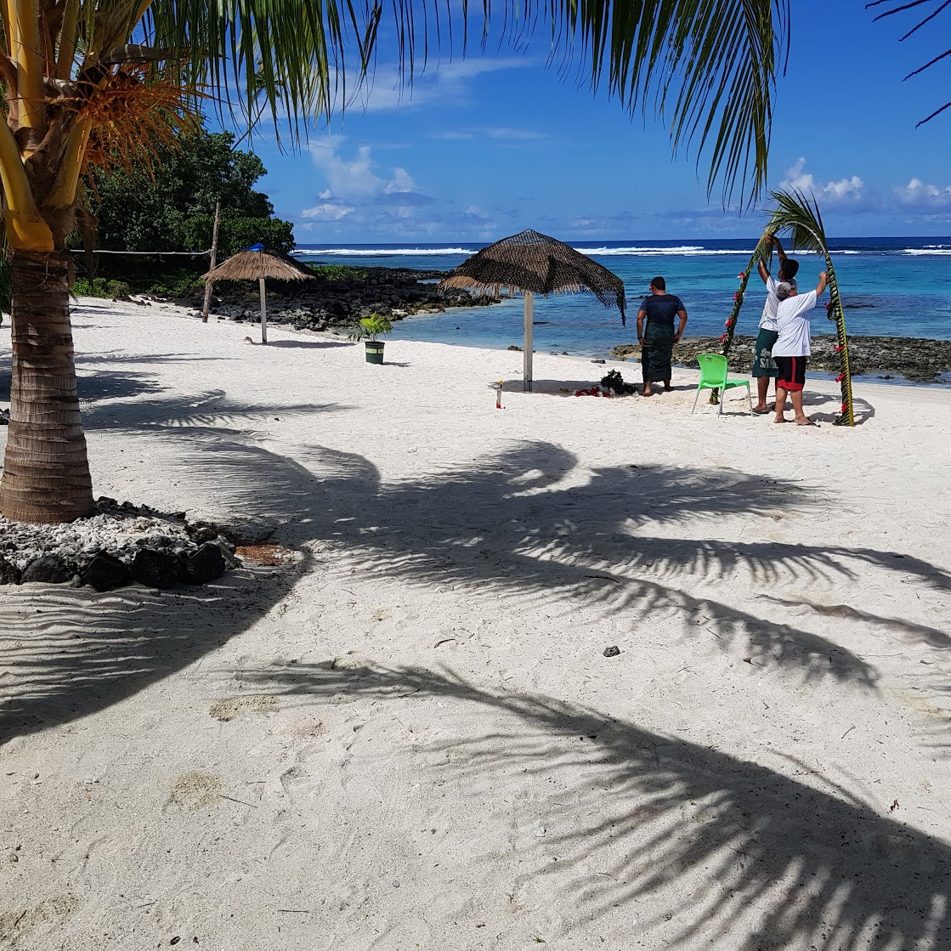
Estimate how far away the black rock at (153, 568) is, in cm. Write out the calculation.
Edge pixels: (129, 567), (178, 567)
Actual size ≈ 25.5 cm
Apparent size = 178 - 129 = 49 px
Focal length ≈ 930 px
Depth = focal length * actual size / apparent size = 930 * 25.5 / 49 = 484.0 cm
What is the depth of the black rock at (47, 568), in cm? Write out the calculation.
Edge pixels: (23, 571), (74, 571)
Actual size ≈ 26.0 cm
Apparent size = 74 - 23 = 51 px
Depth = focal length * actual size / apparent size = 930 * 26.0 / 51 = 474.1 cm
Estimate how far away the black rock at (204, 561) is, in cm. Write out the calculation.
Edge pixels: (177, 563), (226, 563)
Actual size ≈ 26.4 cm
Apparent size = 226 - 177 = 49 px
Depth = focal length * actual size / apparent size = 930 * 26.4 / 49 = 501.1 cm
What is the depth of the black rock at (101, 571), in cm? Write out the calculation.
Edge pixels: (89, 561), (126, 584)
Actual size ≈ 22.0 cm
Apparent size = sqrt((126 - 89)^2 + (584 - 561)^2) = 44 px
Depth = focal length * actual size / apparent size = 930 * 22.0 / 44 = 465.0 cm
